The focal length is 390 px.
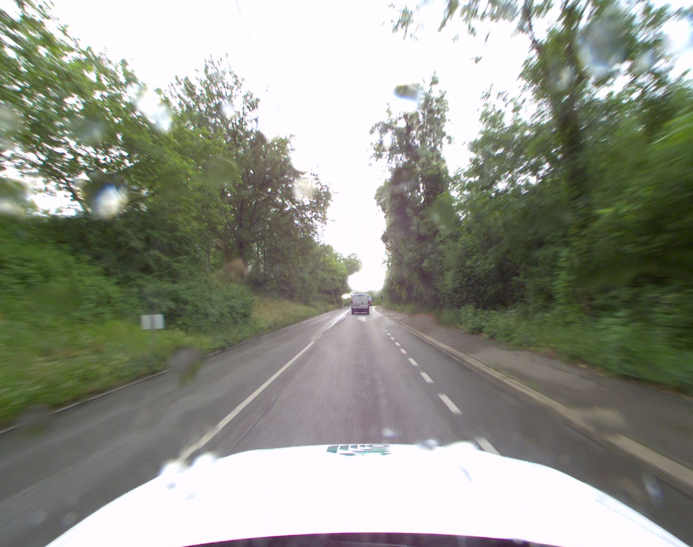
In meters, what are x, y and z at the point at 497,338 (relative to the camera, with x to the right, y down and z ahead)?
(4.62, 1.98, 11.63)

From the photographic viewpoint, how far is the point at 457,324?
17698mm

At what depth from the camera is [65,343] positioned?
31.3 ft

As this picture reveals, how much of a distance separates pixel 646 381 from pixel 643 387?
424 mm

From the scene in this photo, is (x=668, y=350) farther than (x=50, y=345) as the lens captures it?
No

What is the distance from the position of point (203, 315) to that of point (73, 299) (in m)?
4.63

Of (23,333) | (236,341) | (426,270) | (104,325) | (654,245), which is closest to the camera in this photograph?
(654,245)

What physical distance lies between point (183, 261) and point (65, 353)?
28.2ft

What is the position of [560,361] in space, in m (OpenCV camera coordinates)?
(4.42, 1.79, 7.77)

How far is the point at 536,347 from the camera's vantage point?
9477 millimetres

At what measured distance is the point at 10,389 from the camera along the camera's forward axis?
19.3 feet

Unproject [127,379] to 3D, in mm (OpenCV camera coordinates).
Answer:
(-4833, 2328, 8514)

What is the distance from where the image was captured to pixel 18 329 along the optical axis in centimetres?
862

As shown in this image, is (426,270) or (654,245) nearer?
(654,245)

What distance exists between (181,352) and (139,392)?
12.1 ft

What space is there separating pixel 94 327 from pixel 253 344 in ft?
20.2

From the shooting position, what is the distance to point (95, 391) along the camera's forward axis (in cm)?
746

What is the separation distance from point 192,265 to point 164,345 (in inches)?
384

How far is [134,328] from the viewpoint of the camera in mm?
12623

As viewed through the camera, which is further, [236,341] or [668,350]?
[236,341]

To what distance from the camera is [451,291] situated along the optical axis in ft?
63.2

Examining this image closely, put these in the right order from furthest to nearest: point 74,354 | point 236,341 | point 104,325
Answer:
1. point 236,341
2. point 104,325
3. point 74,354

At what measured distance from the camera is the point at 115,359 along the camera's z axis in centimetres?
874
